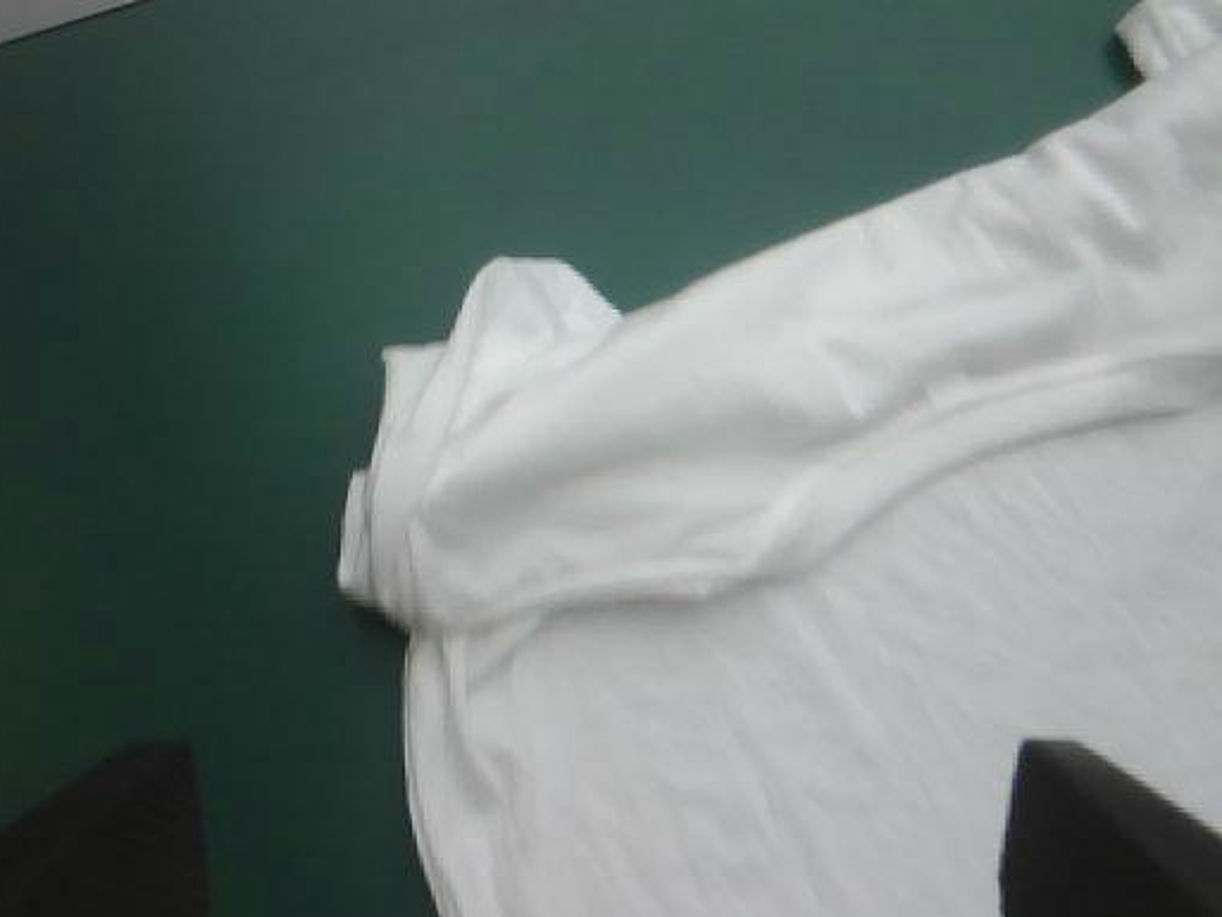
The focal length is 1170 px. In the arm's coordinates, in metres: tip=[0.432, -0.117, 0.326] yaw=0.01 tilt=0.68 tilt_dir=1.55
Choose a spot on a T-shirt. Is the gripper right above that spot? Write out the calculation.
T-shirt: pixel (746, 558)
Where the gripper would land: (596, 876)
Offset right in the image ≈ 0.050 m
Offset up in the image ≈ 0.095 m
Image right, in the arm's axes = (cos(yaw), sin(yaw)) = (cos(0.01), sin(0.01)) = (1.000, 0.010)
Image up, in the arm's axes = (-sin(yaw), cos(yaw)) = (-0.010, 1.000)
Move = offset right * image right + offset up * image up = 0.050 * (1.000, 0.010) + 0.095 * (-0.010, 1.000) = (0.049, 0.096) m
Goal = tip + move = (0.432, -0.117) + (0.049, 0.096) = (0.481, -0.021) m
Length of the move = sqrt(0.049^2 + 0.096^2) = 0.108 m
Lined up (within 0.02 m)? 0.108 >= 0.02, so no
